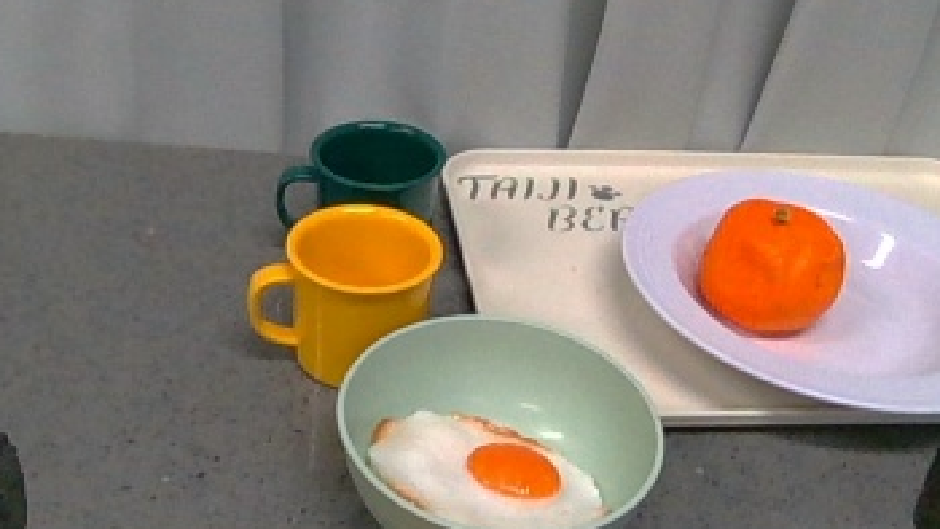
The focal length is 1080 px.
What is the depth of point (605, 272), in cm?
65.0
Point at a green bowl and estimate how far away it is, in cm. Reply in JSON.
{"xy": [530, 377], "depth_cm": 50.5}
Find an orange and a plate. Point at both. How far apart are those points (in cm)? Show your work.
Orange: at (774, 261), depth ≈ 56.7 cm
Plate: at (935, 328), depth ≈ 61.3 cm
Difference in the image plane ≈ 11.7 cm
Depth difference = 61.3 - 56.7 = 4.6 cm
Total distance = √(difference in the image plane² + depth difference²) = √(11.7² + 4.6²) = 12.6 cm
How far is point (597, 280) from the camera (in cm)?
64.2
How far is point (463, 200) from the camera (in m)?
0.71
